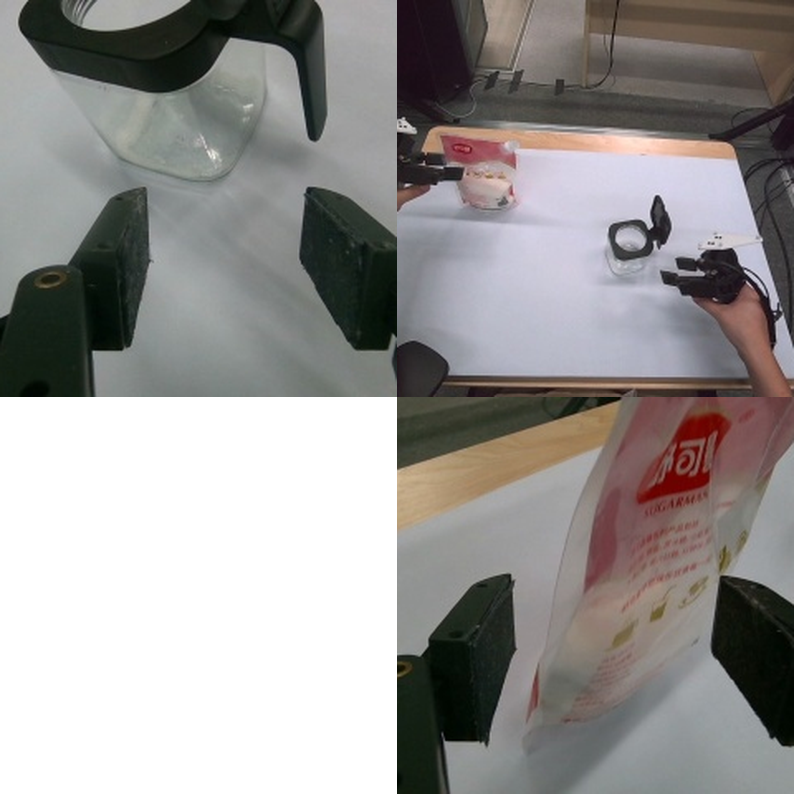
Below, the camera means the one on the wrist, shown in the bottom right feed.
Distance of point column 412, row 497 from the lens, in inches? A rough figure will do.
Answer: 12
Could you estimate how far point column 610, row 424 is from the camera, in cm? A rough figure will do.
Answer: 45
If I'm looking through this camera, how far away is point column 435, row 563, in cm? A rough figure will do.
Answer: 25
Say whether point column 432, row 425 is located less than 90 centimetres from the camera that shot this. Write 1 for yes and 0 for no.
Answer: 0
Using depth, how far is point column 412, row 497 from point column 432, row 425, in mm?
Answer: 1387
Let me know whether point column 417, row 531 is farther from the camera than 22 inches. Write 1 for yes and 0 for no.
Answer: 0
